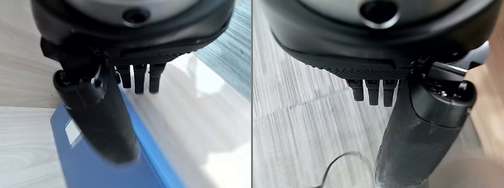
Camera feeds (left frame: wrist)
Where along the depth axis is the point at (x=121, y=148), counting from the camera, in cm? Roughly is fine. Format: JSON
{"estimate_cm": 8}

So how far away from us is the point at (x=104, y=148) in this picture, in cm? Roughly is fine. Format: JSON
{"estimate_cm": 8}

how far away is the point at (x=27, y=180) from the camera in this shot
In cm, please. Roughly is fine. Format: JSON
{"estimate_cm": 22}

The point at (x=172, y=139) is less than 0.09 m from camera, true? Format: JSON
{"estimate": false}

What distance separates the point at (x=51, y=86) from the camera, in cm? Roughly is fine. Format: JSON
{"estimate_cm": 30}

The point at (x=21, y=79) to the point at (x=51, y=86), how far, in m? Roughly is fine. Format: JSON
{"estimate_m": 0.06}

